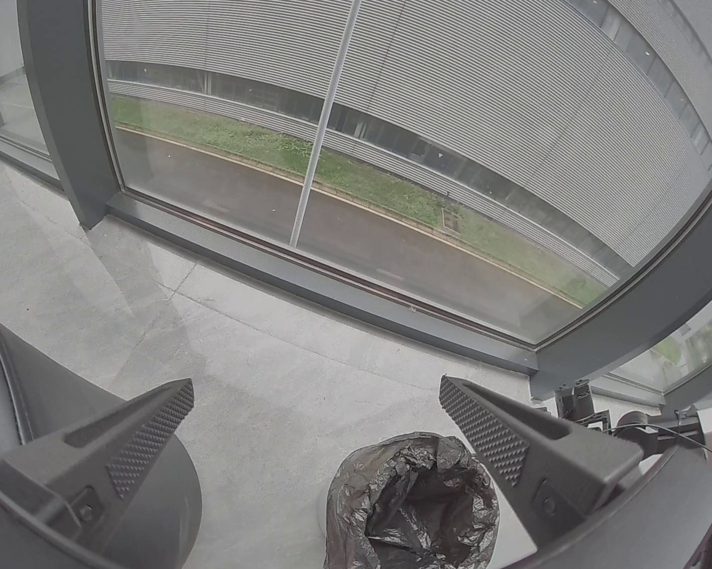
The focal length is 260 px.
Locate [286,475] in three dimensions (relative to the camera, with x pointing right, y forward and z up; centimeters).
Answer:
(-11.7, 42.9, -36.9)

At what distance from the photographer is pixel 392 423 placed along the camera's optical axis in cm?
56.2

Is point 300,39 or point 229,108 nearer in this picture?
point 300,39

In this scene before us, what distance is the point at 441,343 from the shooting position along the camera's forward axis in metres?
0.70

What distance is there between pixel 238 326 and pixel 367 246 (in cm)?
35.0

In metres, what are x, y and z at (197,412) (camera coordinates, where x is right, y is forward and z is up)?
(-0.300, 0.432, -0.262)

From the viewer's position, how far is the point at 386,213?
528mm

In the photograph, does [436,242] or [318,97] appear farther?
[436,242]

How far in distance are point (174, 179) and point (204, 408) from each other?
0.55 meters

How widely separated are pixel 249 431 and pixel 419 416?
378 mm

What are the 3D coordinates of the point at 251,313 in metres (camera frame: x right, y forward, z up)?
(-0.243, 0.581, -0.072)

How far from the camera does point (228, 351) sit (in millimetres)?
516

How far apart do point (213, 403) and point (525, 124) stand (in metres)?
0.75

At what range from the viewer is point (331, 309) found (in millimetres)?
662

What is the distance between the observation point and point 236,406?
46.5cm

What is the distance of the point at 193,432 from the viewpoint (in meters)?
0.40

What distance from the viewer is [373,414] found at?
22.00 inches

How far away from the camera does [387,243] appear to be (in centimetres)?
58.8

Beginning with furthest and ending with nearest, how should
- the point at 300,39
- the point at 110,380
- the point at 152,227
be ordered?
the point at 152,227
the point at 110,380
the point at 300,39

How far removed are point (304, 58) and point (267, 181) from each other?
0.26 m

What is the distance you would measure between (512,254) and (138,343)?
845 millimetres

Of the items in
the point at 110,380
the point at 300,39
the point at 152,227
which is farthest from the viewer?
the point at 152,227
